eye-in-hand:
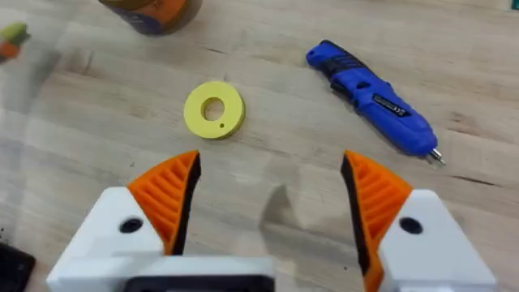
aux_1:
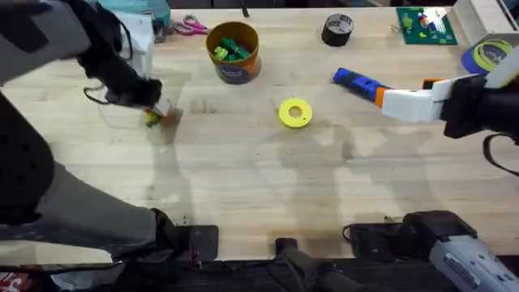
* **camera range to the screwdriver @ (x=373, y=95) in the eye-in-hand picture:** 382 mm
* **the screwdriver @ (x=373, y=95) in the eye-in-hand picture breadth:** 52 mm
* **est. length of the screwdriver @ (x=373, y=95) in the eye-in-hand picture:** 228 mm
